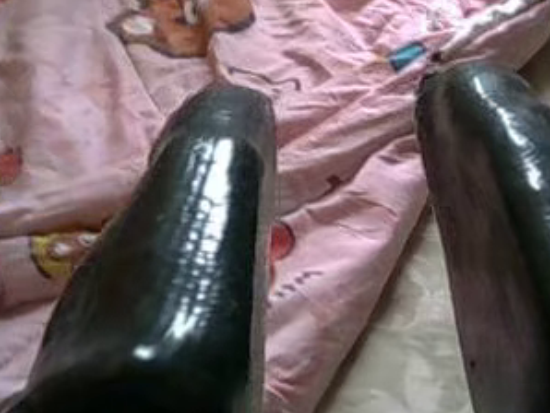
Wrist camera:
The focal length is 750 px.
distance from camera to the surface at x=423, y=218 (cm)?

Depth: 57.8 centimeters.

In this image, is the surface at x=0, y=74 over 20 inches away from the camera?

Yes.

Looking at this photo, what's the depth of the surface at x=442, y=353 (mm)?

Around 492 millimeters.

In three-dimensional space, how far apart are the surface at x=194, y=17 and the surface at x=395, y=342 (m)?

That's roughly 0.468 meters.

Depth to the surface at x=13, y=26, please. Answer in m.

0.787 meters from the camera.

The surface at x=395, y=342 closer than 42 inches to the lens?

Yes.

